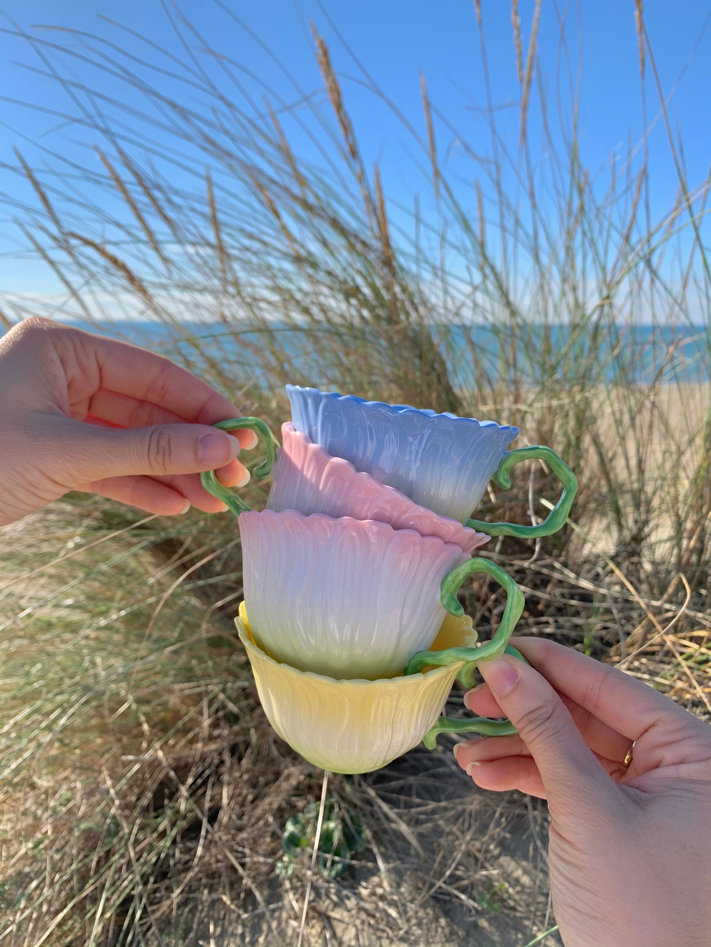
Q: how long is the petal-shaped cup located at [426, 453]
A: 0.108 m
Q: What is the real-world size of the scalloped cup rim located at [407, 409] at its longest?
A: 0.083 m
